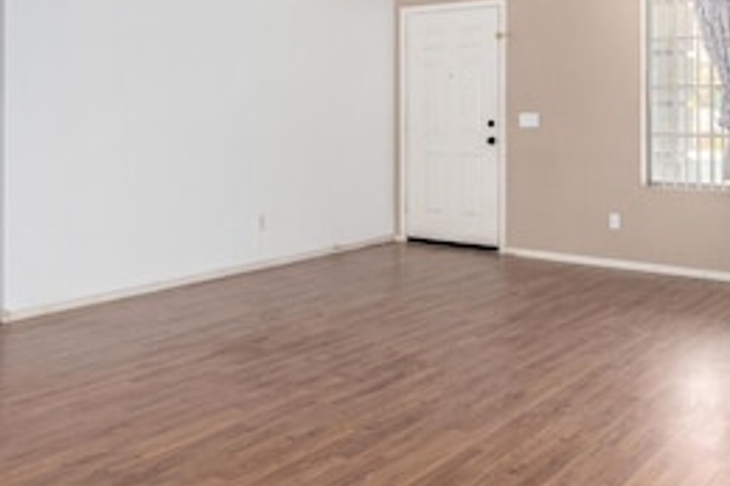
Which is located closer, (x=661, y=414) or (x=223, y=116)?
(x=661, y=414)

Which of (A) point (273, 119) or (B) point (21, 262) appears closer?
(B) point (21, 262)

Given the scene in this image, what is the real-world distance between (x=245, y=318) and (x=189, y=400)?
4.54ft

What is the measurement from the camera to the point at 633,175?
668 cm

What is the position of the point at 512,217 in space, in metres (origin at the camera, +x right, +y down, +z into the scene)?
(1.21, -0.24, 7.30)

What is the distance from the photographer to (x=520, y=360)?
4405 millimetres

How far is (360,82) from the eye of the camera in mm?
7416

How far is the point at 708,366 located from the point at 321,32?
13.0 feet

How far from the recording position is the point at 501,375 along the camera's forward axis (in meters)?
4.17

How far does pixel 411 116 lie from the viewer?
779 cm

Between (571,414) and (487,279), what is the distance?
2666 mm

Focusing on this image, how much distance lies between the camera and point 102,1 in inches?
202

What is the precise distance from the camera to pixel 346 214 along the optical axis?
24.3ft

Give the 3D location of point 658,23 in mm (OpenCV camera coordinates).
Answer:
(2200, -1670, 6449)

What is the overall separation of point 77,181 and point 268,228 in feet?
5.91

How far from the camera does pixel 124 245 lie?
5.52 metres

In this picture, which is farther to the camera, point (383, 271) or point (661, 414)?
point (383, 271)

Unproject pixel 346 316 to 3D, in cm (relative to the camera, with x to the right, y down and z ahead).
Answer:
(-12, 41, 522)

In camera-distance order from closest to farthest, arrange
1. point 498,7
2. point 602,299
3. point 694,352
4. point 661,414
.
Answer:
point 661,414 → point 694,352 → point 602,299 → point 498,7

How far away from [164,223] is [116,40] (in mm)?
1284

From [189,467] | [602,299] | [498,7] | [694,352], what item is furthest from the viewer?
[498,7]

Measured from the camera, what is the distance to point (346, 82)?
7.25 m

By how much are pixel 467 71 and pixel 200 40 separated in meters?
2.58
